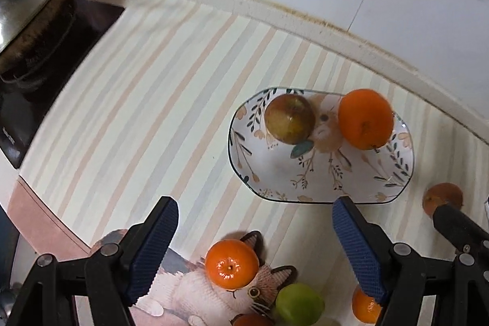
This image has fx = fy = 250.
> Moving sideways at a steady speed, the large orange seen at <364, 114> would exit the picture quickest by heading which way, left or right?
right
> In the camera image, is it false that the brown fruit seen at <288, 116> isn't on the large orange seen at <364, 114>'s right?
no
